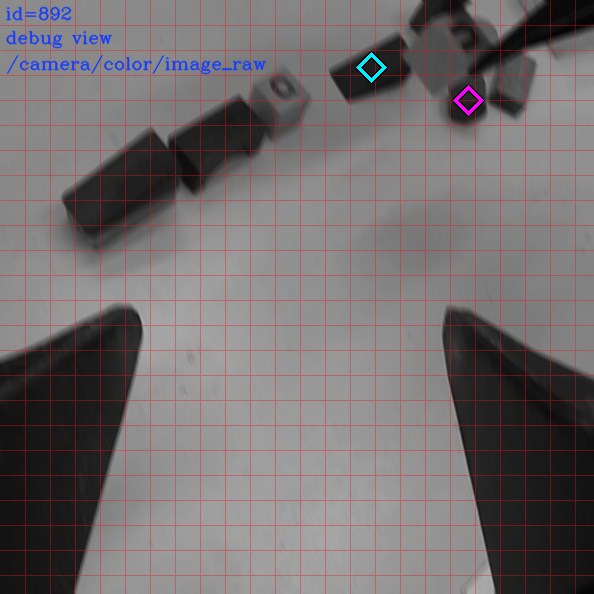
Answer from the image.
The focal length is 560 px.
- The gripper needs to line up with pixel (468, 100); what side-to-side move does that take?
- 128 mm to the right
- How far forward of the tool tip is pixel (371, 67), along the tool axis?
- 310 mm
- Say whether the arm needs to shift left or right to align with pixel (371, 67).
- right
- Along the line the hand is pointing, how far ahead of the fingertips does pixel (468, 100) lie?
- 291 mm
